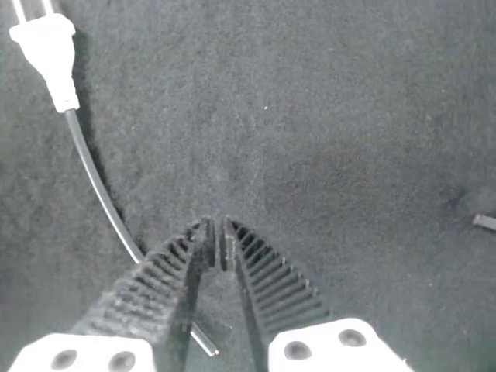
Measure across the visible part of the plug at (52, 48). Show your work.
Actual size ~ 2.0 cm
Edges: (31, 63), (71, 37)
Apparent size = sqrt((71 - 31)**2 + (63 - 37)**2) = 48 px
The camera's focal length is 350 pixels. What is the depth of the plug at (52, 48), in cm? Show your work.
Distance from the camera = focal length * actual size / apparent size = 350 * 2.0 / 48 = 14.6 cm
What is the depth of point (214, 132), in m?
0.16
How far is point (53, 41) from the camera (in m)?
0.15
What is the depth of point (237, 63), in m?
0.15
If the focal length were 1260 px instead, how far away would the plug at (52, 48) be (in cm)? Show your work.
Distance from the camera = focal length * actual size / apparent size = 1260 * 2.0 / 48 = 52.5 cm
